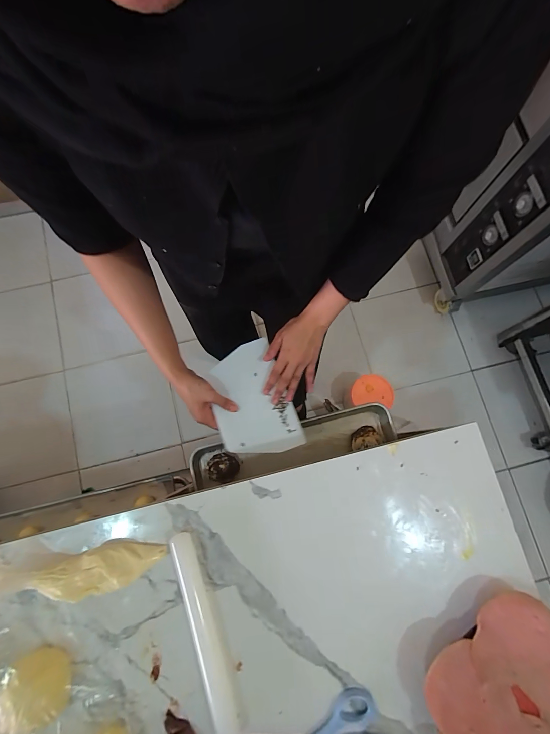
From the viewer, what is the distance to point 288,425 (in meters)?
0.516

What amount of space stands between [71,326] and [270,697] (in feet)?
4.650

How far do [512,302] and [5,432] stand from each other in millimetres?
2240

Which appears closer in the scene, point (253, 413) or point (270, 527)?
point (270, 527)

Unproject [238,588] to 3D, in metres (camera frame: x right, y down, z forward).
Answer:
(-0.045, 0.272, 0.356)

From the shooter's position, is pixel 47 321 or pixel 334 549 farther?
pixel 47 321

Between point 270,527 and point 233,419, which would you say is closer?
point 270,527

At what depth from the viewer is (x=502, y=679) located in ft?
1.094

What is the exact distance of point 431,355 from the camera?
54.00 inches

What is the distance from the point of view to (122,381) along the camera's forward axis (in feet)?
4.333

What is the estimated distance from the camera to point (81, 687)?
0.312 meters

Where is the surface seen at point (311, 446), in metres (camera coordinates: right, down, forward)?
(0.074, 0.169, 0.634)

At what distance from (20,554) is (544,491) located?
1.682 metres

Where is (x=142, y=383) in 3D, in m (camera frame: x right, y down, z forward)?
(-0.579, 0.083, 1.353)

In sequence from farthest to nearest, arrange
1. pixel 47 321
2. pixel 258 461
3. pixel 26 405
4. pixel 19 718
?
pixel 47 321
pixel 26 405
pixel 258 461
pixel 19 718

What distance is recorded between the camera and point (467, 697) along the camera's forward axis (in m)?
0.321

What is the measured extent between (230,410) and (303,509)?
7.82 inches

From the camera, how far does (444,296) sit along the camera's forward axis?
1271mm

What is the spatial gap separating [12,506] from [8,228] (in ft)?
4.053

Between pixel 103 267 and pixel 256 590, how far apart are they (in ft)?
1.476

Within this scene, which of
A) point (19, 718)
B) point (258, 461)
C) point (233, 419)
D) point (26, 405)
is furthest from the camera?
point (26, 405)

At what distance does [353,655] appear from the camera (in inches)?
13.39

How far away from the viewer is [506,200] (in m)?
0.972
